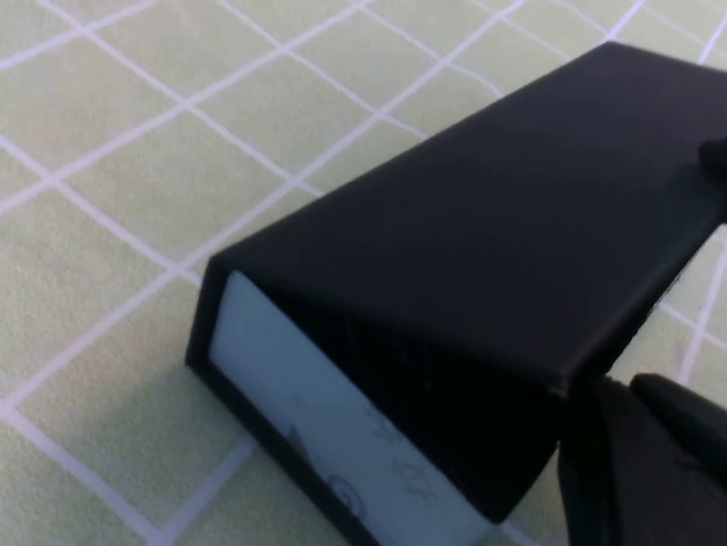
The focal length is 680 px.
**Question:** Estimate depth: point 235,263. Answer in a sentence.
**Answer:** Point 235,263 lies at roughly 11.9 cm from the camera.

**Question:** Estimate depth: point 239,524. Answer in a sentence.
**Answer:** Point 239,524 lies at roughly 12.9 cm from the camera.

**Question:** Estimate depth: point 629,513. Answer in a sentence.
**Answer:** Point 629,513 lies at roughly 6.8 cm from the camera.

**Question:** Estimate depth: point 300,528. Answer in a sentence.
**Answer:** Point 300,528 lies at roughly 13.2 cm from the camera.

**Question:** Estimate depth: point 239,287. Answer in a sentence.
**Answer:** Point 239,287 lies at roughly 12.0 cm from the camera.

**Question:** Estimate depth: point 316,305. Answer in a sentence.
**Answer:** Point 316,305 lies at roughly 11.4 cm from the camera.

